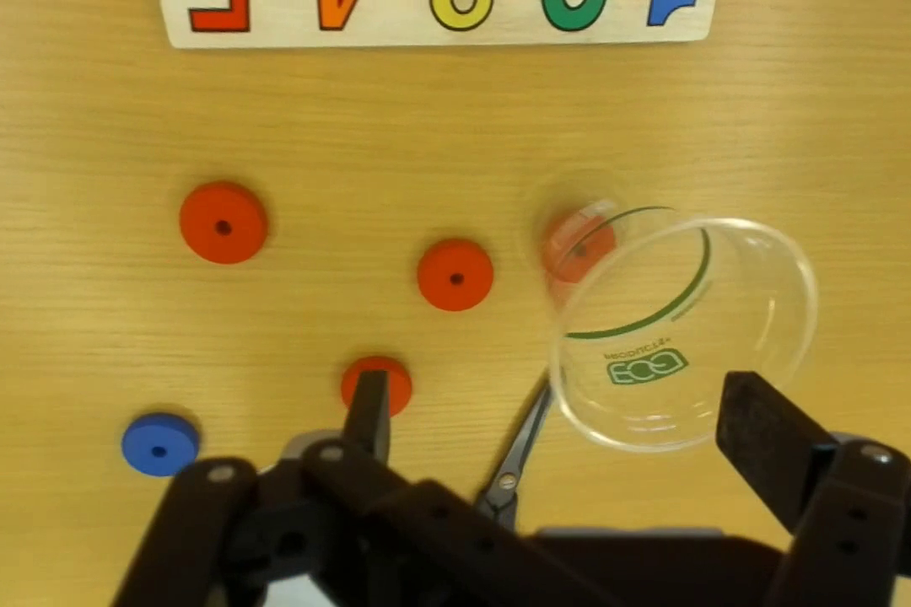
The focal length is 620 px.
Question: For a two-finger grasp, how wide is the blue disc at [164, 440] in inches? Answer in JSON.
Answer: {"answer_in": 1.5}

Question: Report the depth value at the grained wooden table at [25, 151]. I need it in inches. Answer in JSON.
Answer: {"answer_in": 10.1}

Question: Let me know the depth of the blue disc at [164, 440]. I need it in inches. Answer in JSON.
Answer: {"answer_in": 12.8}

